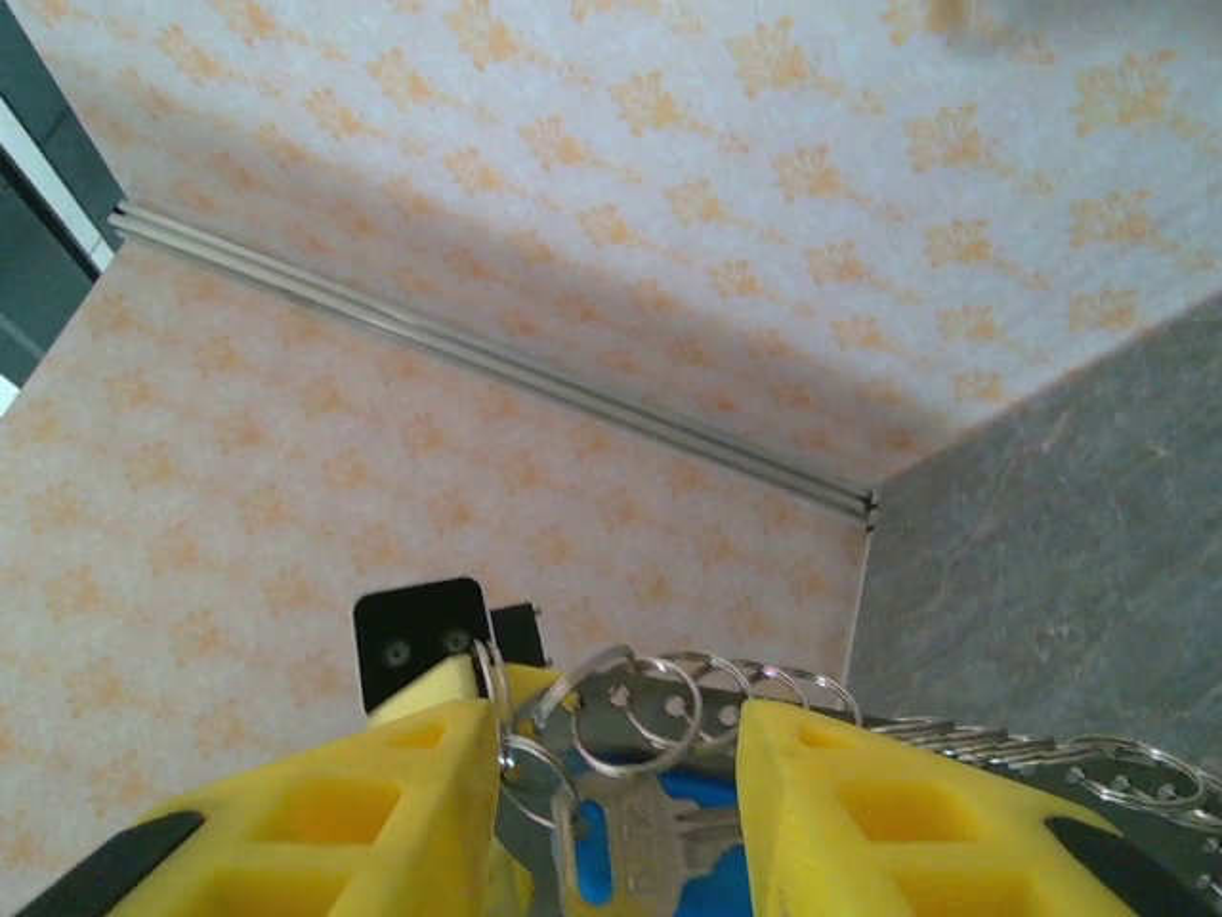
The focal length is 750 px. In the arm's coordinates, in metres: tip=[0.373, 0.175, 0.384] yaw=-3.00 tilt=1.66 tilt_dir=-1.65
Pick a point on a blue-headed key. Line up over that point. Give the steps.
Blue-headed key: pixel (640, 845)
Where the gripper would land: right of the picture
Offset right in the picture ≈ -0.041 m
Offset up in the picture ≈ 0.035 m
Picture right, in the arm's axes = (cos(yaw), sin(yaw)) = (cos(-3.00), sin(-3.00)) = (-0.990, -0.141)
Picture up, in the arm's axes = (-sin(yaw), cos(yaw)) = (0.141, -0.990)
Move = offset right × picture right + offset up × picture up = -0.041 × (-0.990, -0.141) + 0.035 × (0.141, -0.990) = (0.046, -0.029) m
Target = tip + move = (0.373, 0.175) + (0.046, -0.029) = (0.419, 0.146) m
Distance to move = √(0.046² + (-0.029)²) = 0.054 m
Already lined up (within 0.02 m)? 0.054 ≥ 0.02, so no
